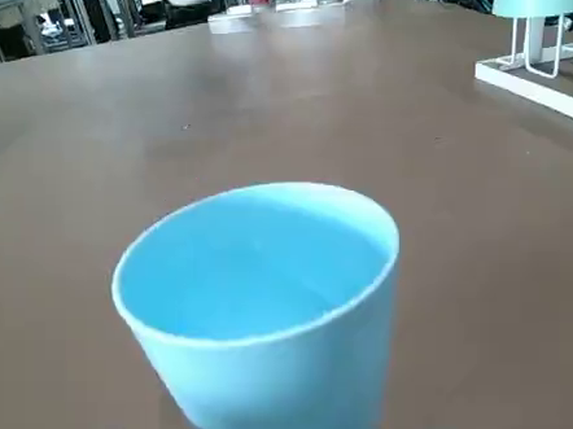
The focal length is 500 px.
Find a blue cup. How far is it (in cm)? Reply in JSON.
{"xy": [254, 296], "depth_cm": 17.7}
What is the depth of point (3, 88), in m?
0.790
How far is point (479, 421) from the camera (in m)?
0.178
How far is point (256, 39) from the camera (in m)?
0.852
